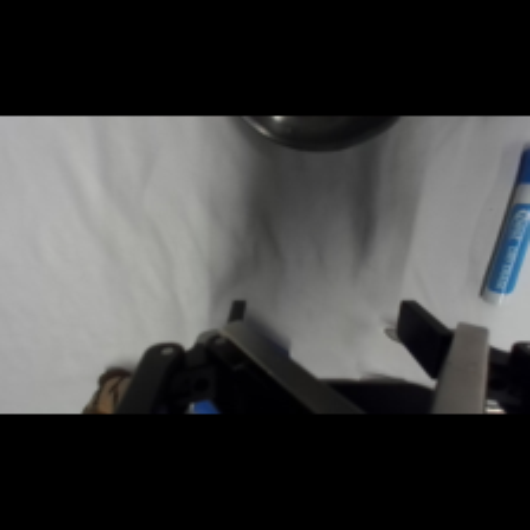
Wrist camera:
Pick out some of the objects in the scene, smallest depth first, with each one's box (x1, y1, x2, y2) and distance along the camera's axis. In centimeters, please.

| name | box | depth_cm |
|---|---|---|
| blue marker | [483, 149, 530, 305] | 23.0 |
| brown object | [83, 369, 132, 414] | 24.8 |

